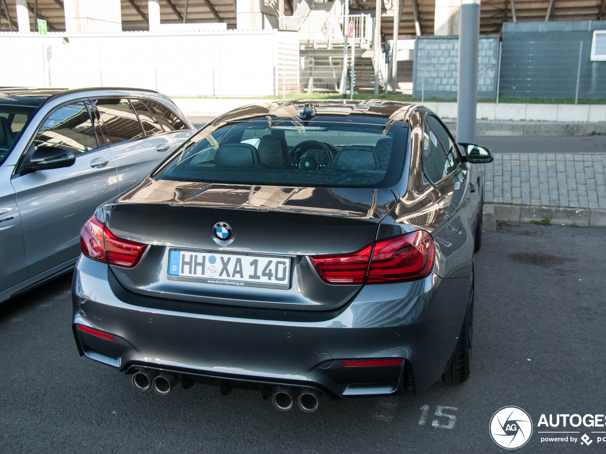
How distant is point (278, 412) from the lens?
118 inches

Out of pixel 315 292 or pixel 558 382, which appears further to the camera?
pixel 558 382

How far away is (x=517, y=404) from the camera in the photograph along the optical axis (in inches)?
119

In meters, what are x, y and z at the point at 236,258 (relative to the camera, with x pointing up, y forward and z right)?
(-0.13, 2.43, -0.27)

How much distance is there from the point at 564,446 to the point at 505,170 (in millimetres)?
5558

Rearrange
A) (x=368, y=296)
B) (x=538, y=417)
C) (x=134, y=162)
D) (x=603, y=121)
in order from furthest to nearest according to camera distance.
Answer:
(x=603, y=121) > (x=134, y=162) > (x=538, y=417) > (x=368, y=296)

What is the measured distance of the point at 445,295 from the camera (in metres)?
2.59

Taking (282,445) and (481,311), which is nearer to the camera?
(282,445)

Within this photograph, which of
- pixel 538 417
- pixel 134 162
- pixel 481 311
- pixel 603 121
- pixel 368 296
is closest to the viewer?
pixel 368 296

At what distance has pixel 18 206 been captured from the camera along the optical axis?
4105 mm

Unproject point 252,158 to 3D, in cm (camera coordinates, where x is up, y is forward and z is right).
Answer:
(37, 321, -28)

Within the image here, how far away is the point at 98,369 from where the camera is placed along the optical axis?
3442mm

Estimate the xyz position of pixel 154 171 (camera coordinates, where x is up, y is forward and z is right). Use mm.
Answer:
(304, 3264, -817)

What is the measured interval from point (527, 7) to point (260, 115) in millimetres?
38521

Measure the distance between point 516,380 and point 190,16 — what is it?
49.0 metres

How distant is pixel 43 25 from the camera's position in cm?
2149

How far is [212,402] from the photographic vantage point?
310 cm

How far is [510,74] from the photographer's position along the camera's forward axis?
773 inches

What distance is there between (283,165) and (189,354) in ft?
3.74

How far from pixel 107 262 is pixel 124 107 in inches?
134

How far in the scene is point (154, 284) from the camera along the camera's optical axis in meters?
2.54

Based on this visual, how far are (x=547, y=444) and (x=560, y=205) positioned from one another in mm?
4960

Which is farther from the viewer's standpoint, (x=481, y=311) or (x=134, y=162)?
(x=134, y=162)
